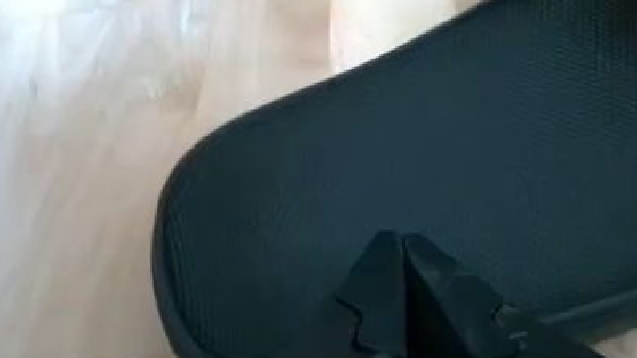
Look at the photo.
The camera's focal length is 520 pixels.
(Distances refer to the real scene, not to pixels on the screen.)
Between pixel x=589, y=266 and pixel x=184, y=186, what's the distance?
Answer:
10.0 cm
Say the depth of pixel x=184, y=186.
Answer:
13.9 cm
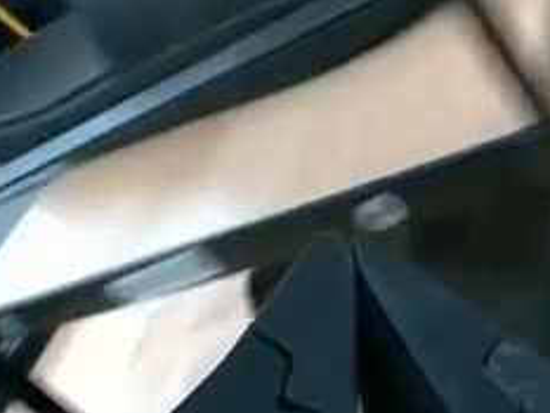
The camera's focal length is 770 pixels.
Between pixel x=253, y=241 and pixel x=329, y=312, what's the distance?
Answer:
8.0 cm
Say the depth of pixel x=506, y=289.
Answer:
25.0 cm
